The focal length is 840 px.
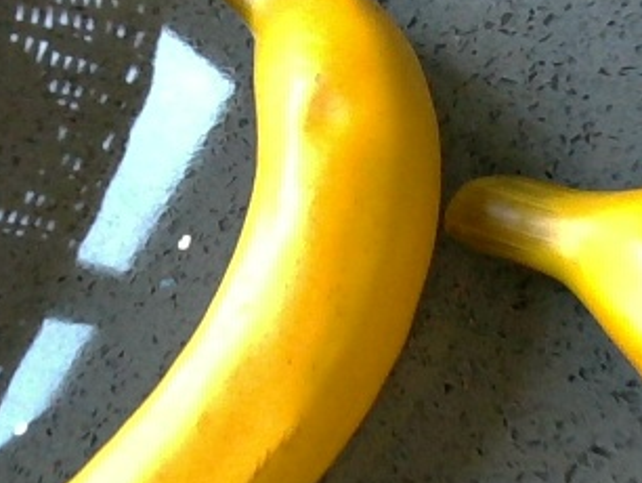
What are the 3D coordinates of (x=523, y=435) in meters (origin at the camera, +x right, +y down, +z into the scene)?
(0.043, 0.042, 0.177)

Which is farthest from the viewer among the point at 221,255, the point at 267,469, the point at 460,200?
the point at 221,255

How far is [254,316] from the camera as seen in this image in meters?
0.163

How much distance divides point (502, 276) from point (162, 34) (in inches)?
4.48

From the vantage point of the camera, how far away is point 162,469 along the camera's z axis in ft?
0.533

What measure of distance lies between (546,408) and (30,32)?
178mm

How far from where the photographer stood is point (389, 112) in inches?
6.63

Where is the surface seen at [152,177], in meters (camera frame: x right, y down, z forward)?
(-0.045, -0.017, 0.223)

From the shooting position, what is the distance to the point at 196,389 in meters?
0.165

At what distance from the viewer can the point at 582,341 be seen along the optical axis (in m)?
0.177

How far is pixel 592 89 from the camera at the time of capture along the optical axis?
0.607 ft

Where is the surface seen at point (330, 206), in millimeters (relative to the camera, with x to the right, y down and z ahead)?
(2, -6, 164)

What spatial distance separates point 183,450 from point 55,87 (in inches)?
4.92

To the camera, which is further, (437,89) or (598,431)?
(437,89)

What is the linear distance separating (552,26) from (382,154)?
0.055 meters

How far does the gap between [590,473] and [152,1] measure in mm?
165

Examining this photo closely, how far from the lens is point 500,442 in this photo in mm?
178

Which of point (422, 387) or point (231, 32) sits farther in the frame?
point (231, 32)

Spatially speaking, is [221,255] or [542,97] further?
[221,255]

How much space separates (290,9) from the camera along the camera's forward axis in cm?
18.5

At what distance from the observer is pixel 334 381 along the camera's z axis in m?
0.161

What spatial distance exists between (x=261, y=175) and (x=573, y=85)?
7.0 centimetres

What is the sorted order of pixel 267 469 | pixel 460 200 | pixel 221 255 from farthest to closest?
pixel 221 255
pixel 460 200
pixel 267 469
